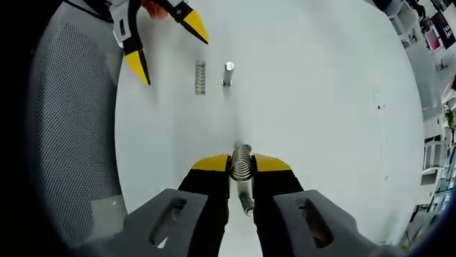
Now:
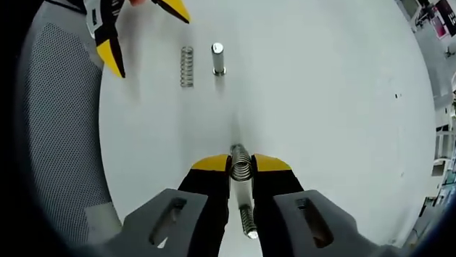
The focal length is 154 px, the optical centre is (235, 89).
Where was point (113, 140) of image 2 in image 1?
[130, 137]
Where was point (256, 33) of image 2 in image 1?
[258, 52]
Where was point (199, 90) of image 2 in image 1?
[210, 97]
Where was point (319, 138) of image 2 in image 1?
[306, 140]
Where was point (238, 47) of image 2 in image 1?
[243, 64]
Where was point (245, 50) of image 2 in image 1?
[248, 66]
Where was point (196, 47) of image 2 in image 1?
[208, 61]
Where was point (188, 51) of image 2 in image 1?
[201, 64]
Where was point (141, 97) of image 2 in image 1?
[160, 101]
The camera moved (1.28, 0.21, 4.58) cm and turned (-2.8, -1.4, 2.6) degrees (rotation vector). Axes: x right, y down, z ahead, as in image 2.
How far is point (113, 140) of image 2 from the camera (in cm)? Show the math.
In image 1: (130, 137)
Lens distortion: too large to triangulate
Estimated depth ~ 15.6 cm
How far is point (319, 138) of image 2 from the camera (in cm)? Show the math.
In image 1: (306, 140)
Lens distortion: too large to triangulate
Estimated depth ~ 17.3 cm
